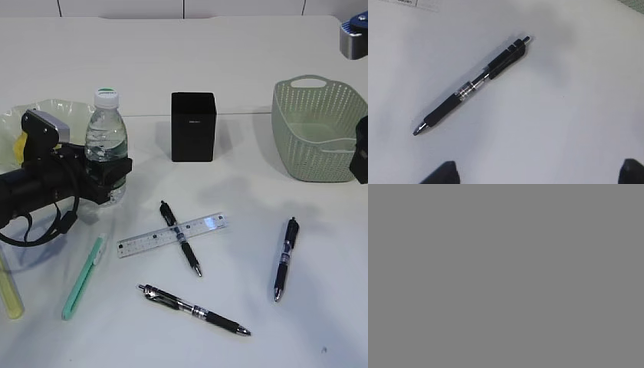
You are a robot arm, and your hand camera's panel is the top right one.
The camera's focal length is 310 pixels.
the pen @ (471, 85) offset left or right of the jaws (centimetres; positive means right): -6.2
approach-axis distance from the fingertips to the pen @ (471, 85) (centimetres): 18.5
